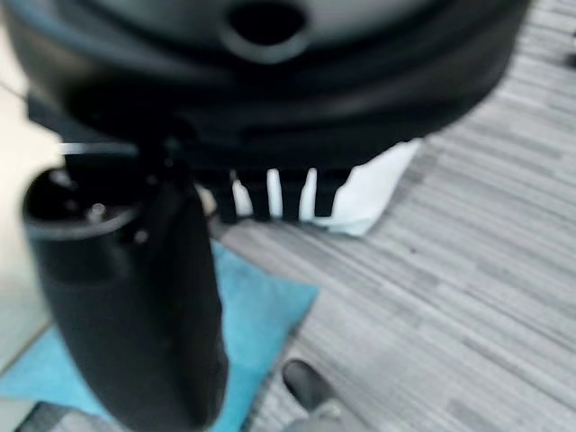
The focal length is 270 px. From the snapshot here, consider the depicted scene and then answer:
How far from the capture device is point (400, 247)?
64.3 centimetres

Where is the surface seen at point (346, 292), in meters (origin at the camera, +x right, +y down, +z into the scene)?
(0.131, 0.153, 0.615)

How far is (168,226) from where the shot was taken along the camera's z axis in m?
0.065

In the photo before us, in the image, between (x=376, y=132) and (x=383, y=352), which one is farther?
(x=383, y=352)

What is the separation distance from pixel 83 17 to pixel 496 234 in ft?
2.551

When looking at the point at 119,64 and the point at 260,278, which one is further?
the point at 260,278

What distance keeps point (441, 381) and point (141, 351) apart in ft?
2.002

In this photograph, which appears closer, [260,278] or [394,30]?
[394,30]

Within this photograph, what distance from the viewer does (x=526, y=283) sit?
0.567m

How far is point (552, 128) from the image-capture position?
2.425ft

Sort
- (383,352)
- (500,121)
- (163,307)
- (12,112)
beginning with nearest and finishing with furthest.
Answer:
(163,307), (12,112), (383,352), (500,121)

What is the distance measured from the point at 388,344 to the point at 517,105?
78.9 centimetres

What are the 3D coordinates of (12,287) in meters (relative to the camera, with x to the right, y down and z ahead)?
(-0.382, 0.087, 0.370)

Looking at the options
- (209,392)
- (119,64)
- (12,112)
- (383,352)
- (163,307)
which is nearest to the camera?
(119,64)

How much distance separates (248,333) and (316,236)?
29.7 cm

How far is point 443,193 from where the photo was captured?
0.694m

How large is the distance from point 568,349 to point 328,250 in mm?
490

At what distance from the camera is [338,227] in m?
0.637

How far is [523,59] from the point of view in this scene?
2.851 feet

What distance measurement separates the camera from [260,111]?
0.180 feet

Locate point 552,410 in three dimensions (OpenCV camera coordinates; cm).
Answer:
(46.6, 33.0, 46.6)

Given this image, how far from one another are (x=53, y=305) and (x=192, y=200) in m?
0.039

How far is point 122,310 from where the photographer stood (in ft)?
0.204
